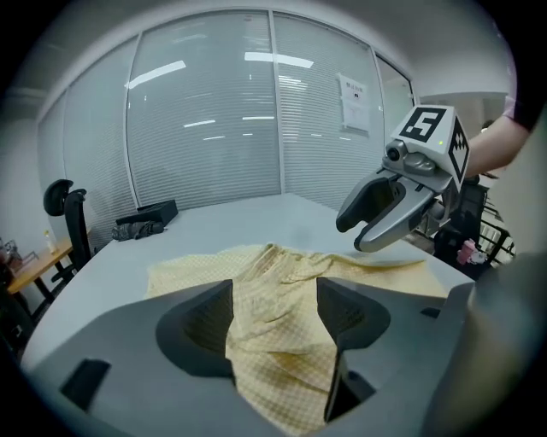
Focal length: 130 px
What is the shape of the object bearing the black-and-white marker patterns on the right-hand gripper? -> It is shaped like a cube.
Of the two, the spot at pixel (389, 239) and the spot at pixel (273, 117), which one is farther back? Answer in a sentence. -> Out of the spot at pixel (389, 239) and the spot at pixel (273, 117), the one further from the camera is the spot at pixel (273, 117).
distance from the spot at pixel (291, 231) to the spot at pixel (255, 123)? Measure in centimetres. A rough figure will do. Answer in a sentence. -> A straight line from the spot at pixel (291, 231) to the spot at pixel (255, 123) would be 74 cm long.
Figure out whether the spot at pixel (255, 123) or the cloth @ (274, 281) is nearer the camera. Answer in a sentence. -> Looking at the cloth @ (274, 281) and the spot at pixel (255, 123), the camera sits closer to the cloth @ (274, 281).
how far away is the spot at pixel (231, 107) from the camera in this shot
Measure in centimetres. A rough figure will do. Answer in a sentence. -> The distance between the camera and the spot at pixel (231, 107) comes out to 63 cm.
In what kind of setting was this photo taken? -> An indoor office-like room.
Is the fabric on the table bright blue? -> No, it is not.
